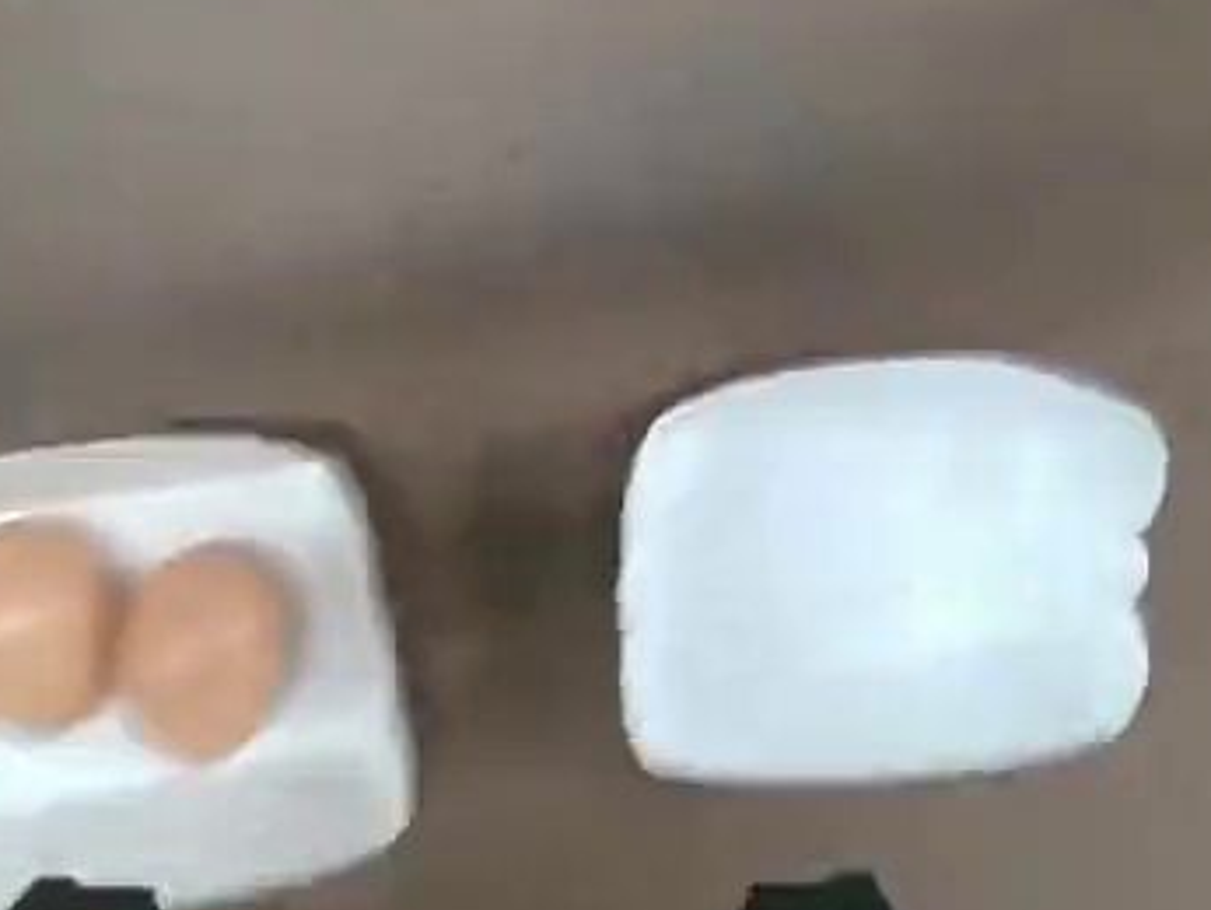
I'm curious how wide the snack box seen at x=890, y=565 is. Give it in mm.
Somewhere near 147 millimetres.
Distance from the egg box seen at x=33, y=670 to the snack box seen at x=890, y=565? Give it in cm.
That's roughly 22.5 centimetres.
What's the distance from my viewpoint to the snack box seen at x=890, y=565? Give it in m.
Looks like 0.366 metres.
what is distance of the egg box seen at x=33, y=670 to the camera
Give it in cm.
It's roughly 33.8 centimetres from the lens.
